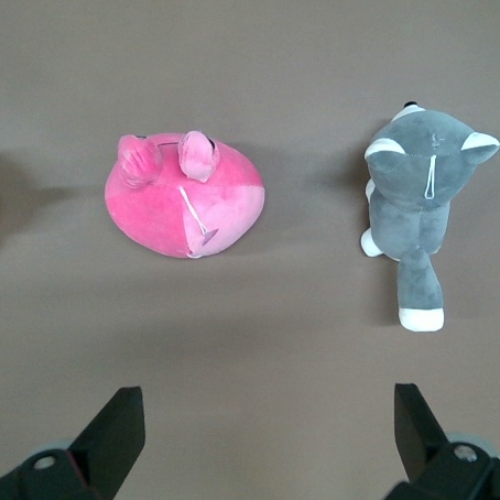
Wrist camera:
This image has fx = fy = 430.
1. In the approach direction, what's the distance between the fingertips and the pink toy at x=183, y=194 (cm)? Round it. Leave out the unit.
30
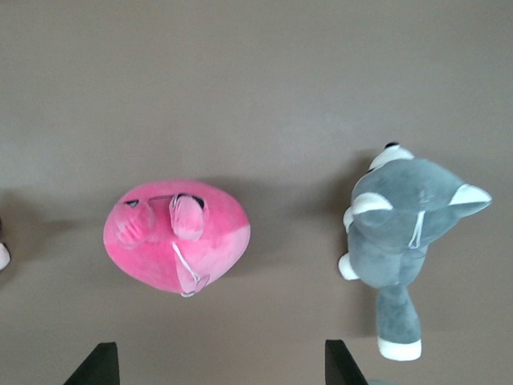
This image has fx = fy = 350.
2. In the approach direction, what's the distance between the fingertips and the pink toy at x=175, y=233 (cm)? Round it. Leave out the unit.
21
